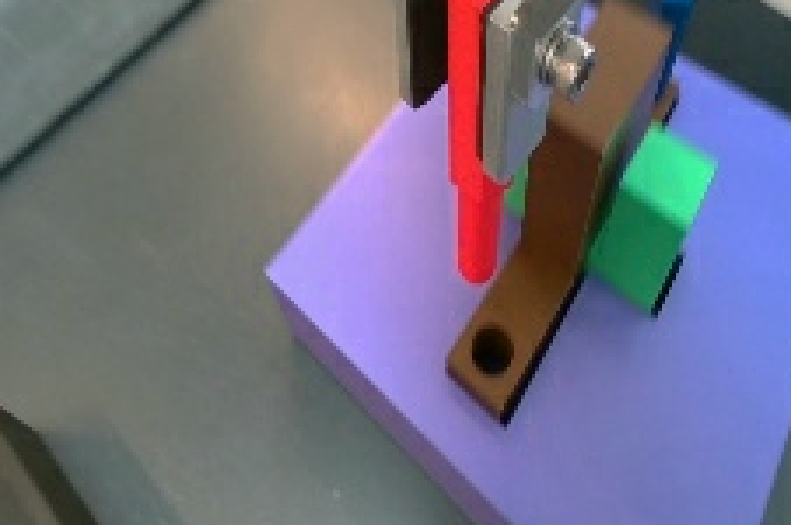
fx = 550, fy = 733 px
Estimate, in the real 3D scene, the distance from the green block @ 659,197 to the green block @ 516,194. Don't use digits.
eight centimetres
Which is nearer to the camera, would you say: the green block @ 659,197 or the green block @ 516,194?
the green block @ 659,197
